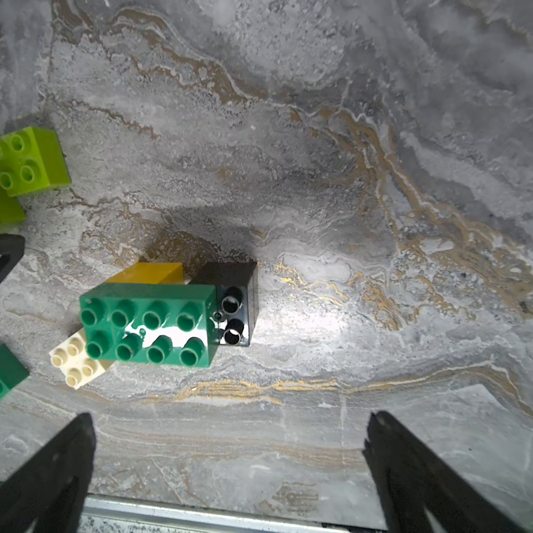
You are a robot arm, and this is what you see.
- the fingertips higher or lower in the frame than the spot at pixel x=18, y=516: higher
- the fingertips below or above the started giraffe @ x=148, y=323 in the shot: below
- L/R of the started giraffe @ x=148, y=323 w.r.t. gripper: left
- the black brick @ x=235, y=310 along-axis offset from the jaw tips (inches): 2.3
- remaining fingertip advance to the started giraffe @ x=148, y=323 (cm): 4.5
